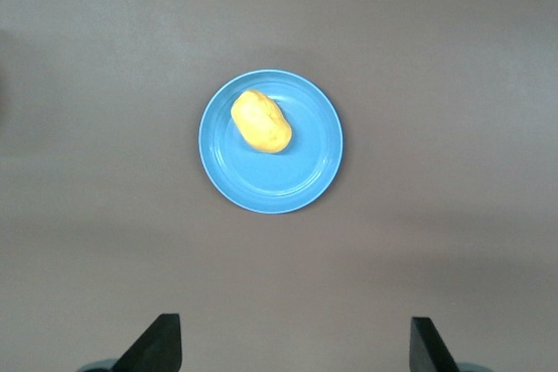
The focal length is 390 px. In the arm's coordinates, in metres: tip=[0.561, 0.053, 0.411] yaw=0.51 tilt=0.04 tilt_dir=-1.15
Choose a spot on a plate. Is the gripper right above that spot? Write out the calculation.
Plate: pixel (302, 171)
Spot straight below the gripper: (315, 181)
Error right in the picture ~ -0.018 m
Error up in the picture ~ 0.015 m
Picture right, in the arm's axes = (cos(yaw), sin(yaw)) = (cos(0.51), sin(0.51)) = (0.873, 0.488)
Picture up, in the arm's axes = (-sin(yaw), cos(yaw)) = (-0.488, 0.873)
Move = error right * picture right + error up * picture up = -0.018 * (0.873, 0.488) + 0.015 * (-0.488, 0.873) = (-0.023, 0.004) m
Goal = tip + move = (0.561, 0.053) + (-0.023, 0.004) = (0.538, 0.057) m
Distance to move = sqrt((-0.023)**2 + 0.004**2) = 0.023 m
Lined up (within 0.02 m)? 0.023 >= 0.02, so no
